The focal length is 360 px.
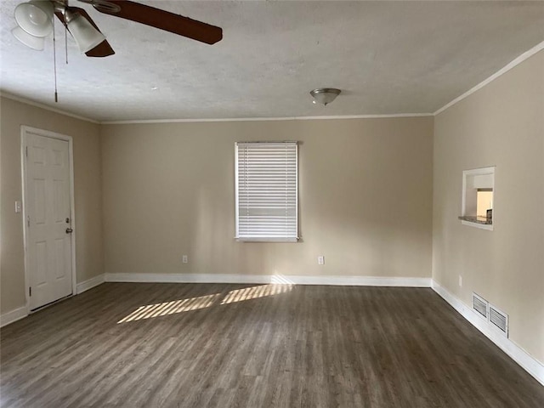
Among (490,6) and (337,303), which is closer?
(490,6)

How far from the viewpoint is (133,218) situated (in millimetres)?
5535

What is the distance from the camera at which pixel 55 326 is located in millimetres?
3783

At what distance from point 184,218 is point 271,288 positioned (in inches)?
66.4

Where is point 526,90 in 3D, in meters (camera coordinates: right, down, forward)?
(2.00, -0.89, 2.82)

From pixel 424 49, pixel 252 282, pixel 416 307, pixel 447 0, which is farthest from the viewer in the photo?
pixel 252 282

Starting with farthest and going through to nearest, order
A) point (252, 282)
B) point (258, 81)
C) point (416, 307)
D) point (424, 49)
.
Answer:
point (252, 282), point (416, 307), point (258, 81), point (424, 49)

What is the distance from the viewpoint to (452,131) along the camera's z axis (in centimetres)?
436

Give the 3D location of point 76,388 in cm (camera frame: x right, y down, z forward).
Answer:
(-142, 134, 261)

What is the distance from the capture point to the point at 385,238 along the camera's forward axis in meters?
5.19

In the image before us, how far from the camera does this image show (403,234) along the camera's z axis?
16.9ft

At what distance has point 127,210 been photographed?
5539 millimetres

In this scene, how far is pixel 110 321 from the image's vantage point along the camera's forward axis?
12.9 feet

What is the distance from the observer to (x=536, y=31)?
7.72 ft

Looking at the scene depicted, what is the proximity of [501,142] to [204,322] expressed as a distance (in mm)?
3378

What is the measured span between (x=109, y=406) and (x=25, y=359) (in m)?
1.22

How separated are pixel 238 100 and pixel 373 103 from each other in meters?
1.65

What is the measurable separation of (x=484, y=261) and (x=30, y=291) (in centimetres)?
493

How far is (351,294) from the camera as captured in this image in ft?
15.9

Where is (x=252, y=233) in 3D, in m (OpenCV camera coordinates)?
(-0.29, 0.44, 5.39)

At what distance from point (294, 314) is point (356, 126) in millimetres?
2781

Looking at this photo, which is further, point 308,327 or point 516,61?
point 308,327

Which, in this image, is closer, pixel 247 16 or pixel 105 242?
pixel 247 16
